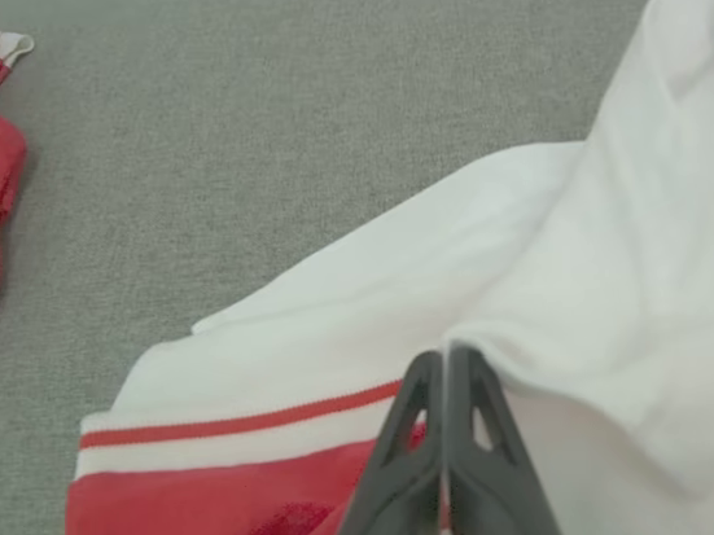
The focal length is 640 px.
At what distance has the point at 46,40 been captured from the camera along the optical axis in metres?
0.344

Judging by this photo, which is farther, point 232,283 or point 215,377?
point 232,283

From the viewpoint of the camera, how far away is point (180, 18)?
32.1cm

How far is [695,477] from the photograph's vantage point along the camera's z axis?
0.396ft

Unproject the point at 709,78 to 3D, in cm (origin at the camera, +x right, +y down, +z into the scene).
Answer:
(9.1, -4.9, 15.8)

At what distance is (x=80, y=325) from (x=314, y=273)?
0.077 metres

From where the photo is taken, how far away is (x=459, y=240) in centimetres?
18.5

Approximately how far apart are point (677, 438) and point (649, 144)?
0.076 meters

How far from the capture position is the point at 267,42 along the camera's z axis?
289mm

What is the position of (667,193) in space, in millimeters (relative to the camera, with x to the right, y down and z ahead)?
(78, -19, 152)

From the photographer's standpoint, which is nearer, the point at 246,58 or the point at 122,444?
the point at 122,444

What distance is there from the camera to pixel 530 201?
7.23 inches

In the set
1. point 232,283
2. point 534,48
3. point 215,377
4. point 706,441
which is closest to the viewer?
point 706,441

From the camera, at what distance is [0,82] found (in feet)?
1.078

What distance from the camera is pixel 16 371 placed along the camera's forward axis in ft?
0.674

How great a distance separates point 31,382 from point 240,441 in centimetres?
8.1

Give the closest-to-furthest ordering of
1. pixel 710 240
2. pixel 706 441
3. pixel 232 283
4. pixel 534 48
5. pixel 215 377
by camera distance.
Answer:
pixel 706 441, pixel 710 240, pixel 215 377, pixel 232 283, pixel 534 48

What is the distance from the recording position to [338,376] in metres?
0.166

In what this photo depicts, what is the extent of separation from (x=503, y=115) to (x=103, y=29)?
21.3cm

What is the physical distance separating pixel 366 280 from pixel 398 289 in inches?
0.47

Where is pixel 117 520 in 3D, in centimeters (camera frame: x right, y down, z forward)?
(-5.5, 5.9, 14.6)

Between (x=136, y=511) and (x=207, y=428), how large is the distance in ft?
0.086

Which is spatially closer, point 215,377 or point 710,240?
point 710,240
